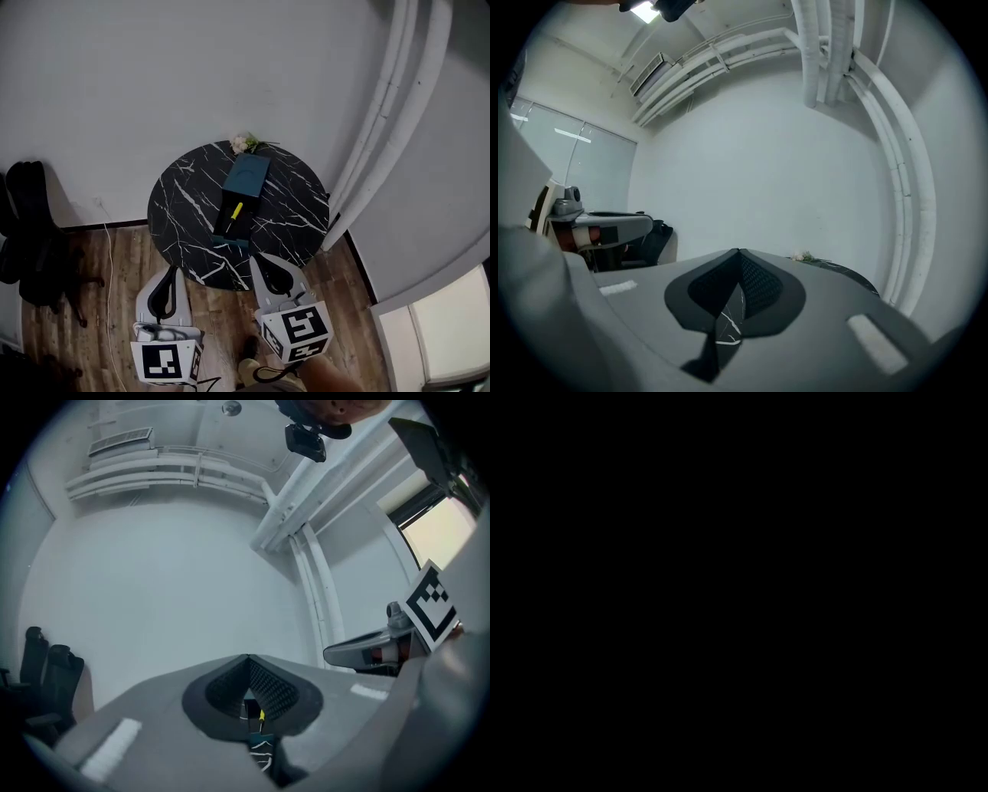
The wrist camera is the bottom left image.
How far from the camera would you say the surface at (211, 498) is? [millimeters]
about 1232 mm
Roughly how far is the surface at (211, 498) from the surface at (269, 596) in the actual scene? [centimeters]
about 148.8 cm
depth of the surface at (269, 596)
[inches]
about 43.3 in
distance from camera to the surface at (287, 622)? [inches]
about 43.0 in
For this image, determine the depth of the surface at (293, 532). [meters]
about 0.958 m
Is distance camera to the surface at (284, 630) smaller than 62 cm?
no
